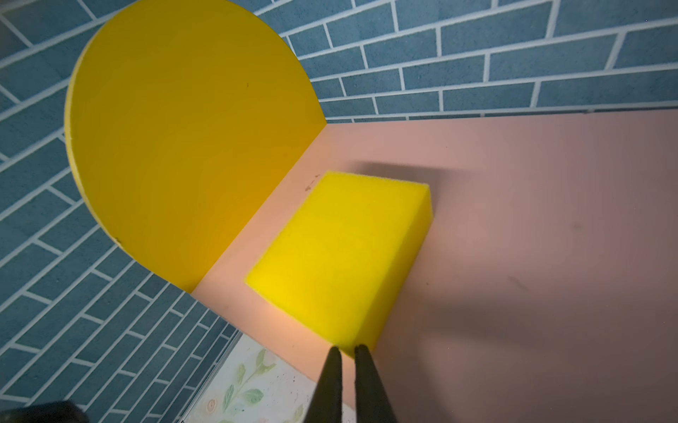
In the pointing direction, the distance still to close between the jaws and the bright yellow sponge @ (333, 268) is 0.029 metres.
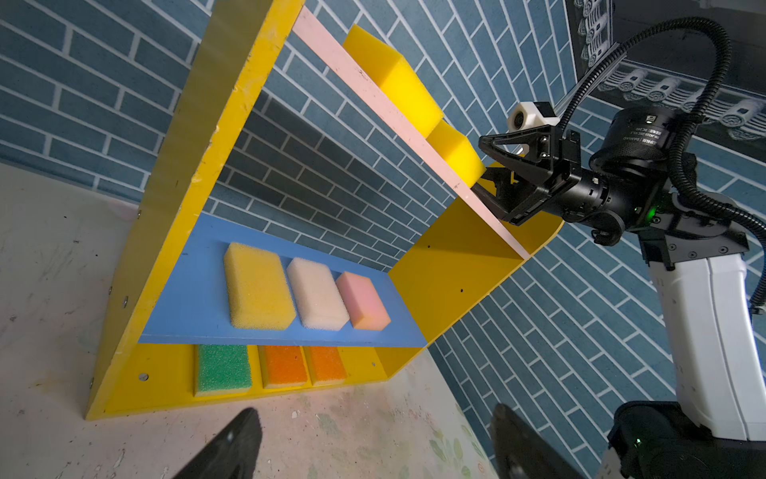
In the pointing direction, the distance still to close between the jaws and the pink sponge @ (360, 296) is 0.330 metres.
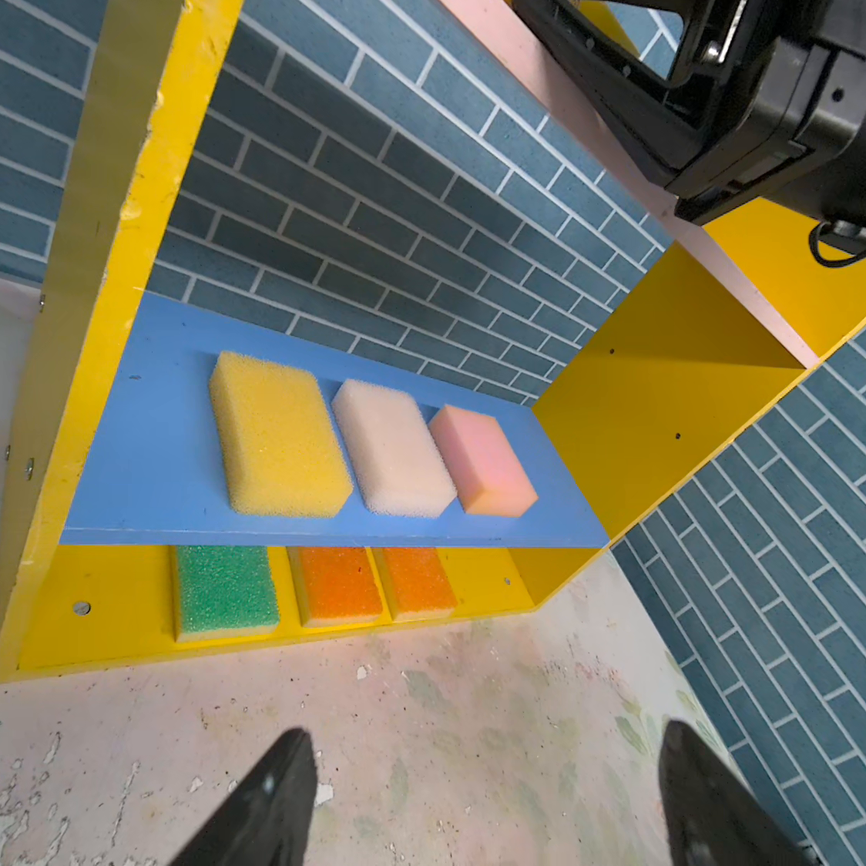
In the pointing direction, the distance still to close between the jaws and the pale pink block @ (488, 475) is 0.329 metres.
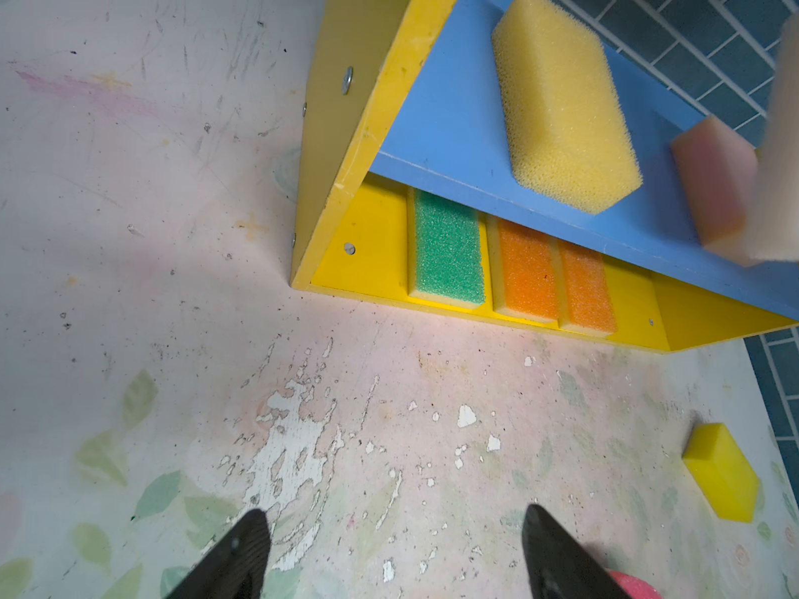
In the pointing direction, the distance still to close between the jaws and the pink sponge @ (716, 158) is 0.219 metres.
